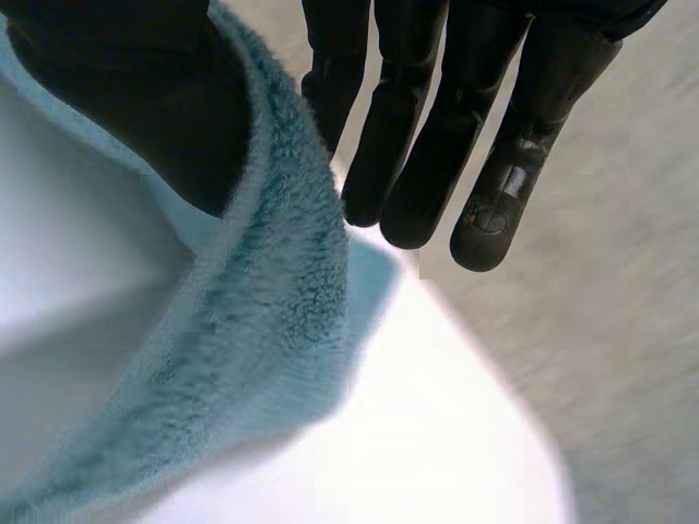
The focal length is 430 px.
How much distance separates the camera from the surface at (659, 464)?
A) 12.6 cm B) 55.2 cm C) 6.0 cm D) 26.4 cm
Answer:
B
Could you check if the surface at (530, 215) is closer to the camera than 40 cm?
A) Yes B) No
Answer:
B
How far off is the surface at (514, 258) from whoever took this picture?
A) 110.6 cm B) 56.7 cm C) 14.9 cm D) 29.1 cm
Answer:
B
